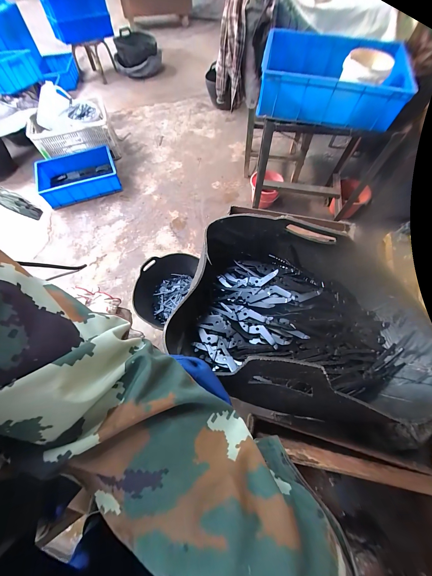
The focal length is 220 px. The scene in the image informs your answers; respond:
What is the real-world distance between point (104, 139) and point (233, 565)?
2308 mm

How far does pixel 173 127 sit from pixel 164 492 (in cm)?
252.3

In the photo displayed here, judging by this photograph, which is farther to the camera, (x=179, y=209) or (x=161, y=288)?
(x=179, y=209)

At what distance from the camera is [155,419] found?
0.162m

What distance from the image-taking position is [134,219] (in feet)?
5.190

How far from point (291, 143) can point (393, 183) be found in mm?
794

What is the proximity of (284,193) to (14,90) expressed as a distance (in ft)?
7.384

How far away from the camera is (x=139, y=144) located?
1997 millimetres

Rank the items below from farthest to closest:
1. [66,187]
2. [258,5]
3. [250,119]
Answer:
[66,187], [250,119], [258,5]

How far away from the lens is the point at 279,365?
298 mm

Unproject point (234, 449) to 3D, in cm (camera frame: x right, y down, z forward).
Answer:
(1.3, 11.7, 16.1)

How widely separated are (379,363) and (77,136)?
7.598ft

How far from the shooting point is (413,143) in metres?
1.098

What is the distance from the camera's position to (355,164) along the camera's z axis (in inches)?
61.23

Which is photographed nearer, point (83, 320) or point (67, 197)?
point (83, 320)

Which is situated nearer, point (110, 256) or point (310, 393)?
point (310, 393)

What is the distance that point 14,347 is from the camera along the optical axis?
123 mm

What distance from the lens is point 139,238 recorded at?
151.9cm

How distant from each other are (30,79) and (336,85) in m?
2.454

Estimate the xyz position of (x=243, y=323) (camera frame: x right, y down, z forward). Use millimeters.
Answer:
(53, 70, 430)

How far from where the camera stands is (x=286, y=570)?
0.124 m

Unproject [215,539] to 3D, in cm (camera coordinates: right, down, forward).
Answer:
(0.0, 15.2, 13.4)

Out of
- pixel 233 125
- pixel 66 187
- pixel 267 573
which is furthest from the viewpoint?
pixel 233 125
